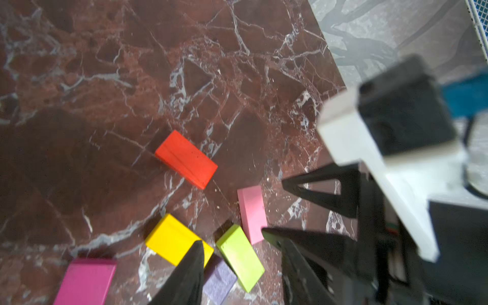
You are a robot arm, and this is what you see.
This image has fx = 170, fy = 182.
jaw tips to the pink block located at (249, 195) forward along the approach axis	4 inches
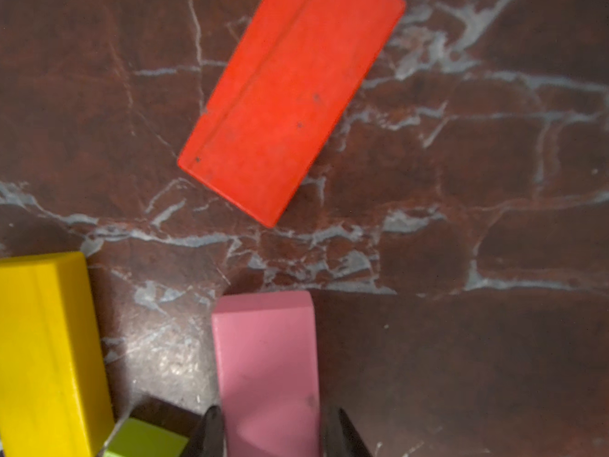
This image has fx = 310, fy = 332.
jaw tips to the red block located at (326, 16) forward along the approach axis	1 inch
